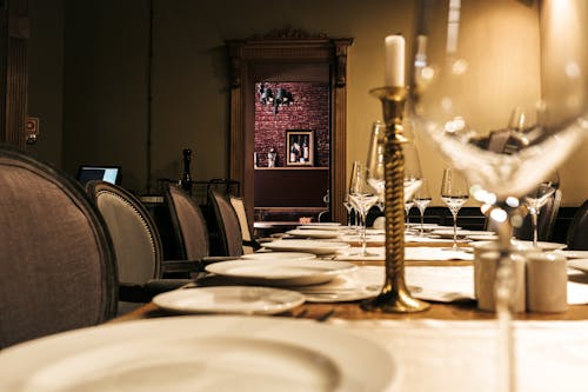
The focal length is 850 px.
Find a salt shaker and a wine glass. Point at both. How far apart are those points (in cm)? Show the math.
Salt shaker: at (547, 283), depth ≈ 107.1 cm
Wine glass: at (361, 198), depth ≈ 183.9 cm
Gap in the image plane ≈ 20.2 cm
Depth gap = 183.9 - 107.1 = 76.8 cm
Distance = √(gap in the image plane² + depth gap²) = √(20.2² + 76.8²) = 79.4 cm
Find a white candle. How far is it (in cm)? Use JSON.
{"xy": [394, 61], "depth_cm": 107.0}
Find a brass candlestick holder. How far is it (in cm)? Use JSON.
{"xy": [394, 207], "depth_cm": 107.5}
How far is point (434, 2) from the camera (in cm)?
72.8
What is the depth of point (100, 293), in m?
1.464
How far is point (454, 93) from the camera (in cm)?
73.2
